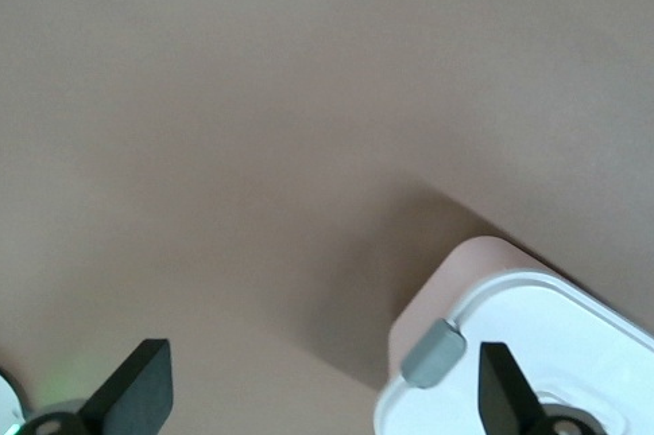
The forward offset of the lid at x=585, y=360 from the gripper's fingertips along the tool axis is 29 centimetres.
The left/right gap between the gripper fingers and the lid at x=585, y=360 measures 22 centimetres right.
